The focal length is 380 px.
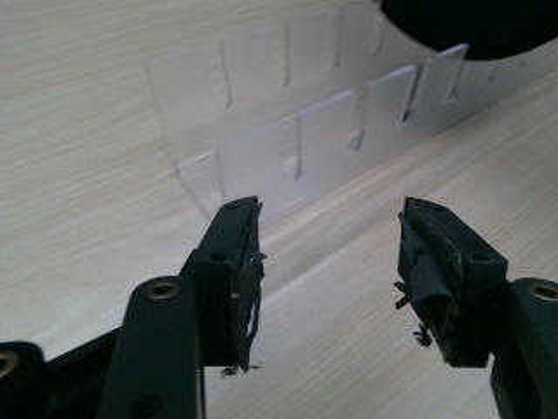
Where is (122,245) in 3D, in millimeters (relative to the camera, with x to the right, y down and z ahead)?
(-79, 18, 195)

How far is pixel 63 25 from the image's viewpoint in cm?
31.9

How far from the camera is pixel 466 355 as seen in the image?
0.075 metres

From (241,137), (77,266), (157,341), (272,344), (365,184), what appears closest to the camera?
(157,341)

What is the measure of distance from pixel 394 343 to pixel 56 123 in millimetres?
241

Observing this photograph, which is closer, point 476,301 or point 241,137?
point 476,301

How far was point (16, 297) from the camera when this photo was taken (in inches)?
6.97

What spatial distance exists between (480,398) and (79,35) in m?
0.364

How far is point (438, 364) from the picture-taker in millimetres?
161

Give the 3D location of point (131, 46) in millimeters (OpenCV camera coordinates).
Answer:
(-116, -129, 303)

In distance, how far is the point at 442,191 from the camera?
0.730 feet

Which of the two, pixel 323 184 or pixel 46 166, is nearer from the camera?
pixel 323 184

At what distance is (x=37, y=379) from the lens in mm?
57

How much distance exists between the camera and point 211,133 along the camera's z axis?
8.66 inches

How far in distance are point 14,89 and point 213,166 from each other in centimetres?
16.2

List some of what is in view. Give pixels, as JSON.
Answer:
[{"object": "clear rack", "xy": [314, 131]}]

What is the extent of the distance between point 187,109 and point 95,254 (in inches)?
3.40

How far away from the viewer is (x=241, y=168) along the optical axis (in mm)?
151
